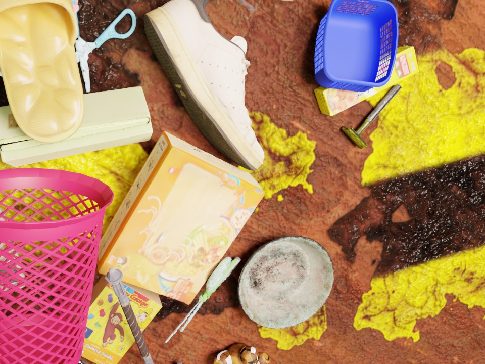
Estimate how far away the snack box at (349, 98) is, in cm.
66.5
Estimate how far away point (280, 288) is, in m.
0.71
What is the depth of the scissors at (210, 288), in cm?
66.4
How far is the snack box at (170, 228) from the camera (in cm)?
62.5
